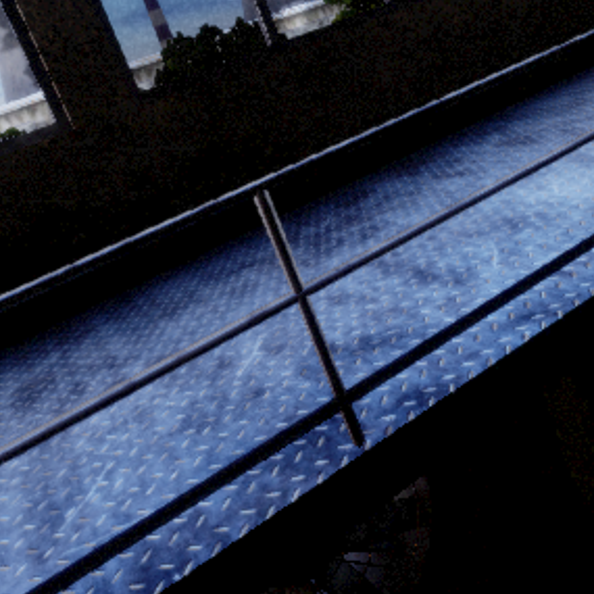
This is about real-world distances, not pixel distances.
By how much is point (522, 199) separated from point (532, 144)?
2.90 ft

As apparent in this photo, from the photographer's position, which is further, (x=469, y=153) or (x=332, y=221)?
(x=469, y=153)

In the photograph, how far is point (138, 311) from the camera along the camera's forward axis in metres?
3.35

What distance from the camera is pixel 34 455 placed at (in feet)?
7.53

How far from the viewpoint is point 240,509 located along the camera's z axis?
160cm

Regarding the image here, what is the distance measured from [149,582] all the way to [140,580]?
26 mm

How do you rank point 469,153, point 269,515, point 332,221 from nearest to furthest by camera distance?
point 269,515 < point 332,221 < point 469,153

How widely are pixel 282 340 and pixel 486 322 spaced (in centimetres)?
74

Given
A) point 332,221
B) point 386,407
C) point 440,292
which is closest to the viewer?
point 386,407

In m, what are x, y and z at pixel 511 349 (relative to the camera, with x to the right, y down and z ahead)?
(0.57, 0.13, 1.74)

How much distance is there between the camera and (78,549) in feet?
5.63

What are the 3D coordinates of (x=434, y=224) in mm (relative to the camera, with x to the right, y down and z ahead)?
(340, -182, 1593)

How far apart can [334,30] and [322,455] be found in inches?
126

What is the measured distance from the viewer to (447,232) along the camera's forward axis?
8.92 ft

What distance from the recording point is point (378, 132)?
4.87 ft

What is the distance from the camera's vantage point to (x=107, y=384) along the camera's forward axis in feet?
8.59

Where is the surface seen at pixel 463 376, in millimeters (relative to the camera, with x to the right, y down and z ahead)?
(431, 193, 1716)

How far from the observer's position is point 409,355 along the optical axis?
5.39ft

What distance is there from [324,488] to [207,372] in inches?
35.0

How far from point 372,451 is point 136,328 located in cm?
177

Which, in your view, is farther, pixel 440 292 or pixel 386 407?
pixel 440 292

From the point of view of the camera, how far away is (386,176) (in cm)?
404

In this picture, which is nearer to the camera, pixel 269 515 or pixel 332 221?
pixel 269 515
